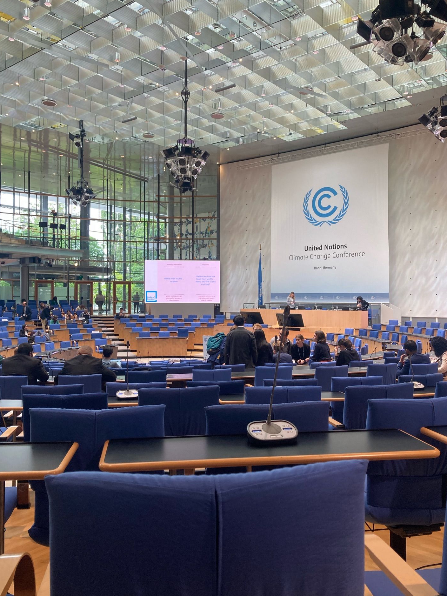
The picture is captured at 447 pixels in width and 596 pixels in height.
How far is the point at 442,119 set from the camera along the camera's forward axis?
9.09 metres

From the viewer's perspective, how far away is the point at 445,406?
258 centimetres

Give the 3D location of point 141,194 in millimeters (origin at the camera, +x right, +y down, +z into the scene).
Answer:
(-4352, -5493, 24869)

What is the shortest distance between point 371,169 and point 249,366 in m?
13.4

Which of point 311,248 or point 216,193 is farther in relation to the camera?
point 216,193

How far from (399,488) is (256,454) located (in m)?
0.84

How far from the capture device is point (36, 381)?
595 centimetres

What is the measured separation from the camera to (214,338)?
8.19 meters

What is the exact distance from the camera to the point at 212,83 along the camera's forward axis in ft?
46.2

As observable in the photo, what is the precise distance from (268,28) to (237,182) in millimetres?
11370

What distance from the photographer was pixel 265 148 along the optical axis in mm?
20456

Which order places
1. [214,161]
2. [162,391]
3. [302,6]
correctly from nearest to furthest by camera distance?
[162,391] → [302,6] → [214,161]

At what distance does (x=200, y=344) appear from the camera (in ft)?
53.7

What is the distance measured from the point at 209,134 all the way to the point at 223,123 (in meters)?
1.42

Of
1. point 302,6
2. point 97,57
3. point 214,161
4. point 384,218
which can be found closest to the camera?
point 302,6

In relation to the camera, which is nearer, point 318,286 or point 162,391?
point 162,391

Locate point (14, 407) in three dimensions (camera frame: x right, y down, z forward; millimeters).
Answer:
(-1651, 865, 3698)

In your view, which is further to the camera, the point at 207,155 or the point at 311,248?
the point at 311,248

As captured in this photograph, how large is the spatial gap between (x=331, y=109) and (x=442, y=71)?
3.85 meters

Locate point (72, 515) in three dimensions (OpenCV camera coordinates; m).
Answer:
(-0.34, 0.49, 1.06)

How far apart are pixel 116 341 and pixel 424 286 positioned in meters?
11.1

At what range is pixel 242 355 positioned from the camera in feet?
23.0

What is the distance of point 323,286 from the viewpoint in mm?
18874
